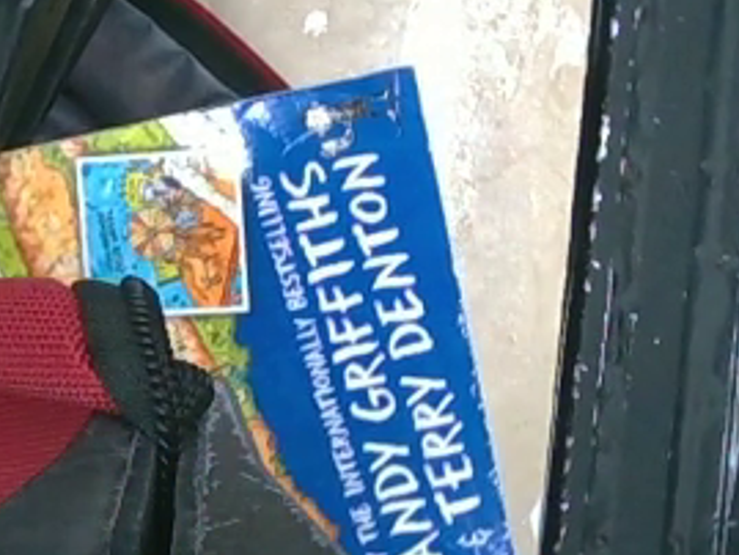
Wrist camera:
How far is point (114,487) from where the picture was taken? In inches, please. 3.9 inches
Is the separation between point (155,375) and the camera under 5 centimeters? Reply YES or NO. NO
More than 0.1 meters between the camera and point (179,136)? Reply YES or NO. YES
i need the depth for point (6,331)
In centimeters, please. 13.7 centimeters
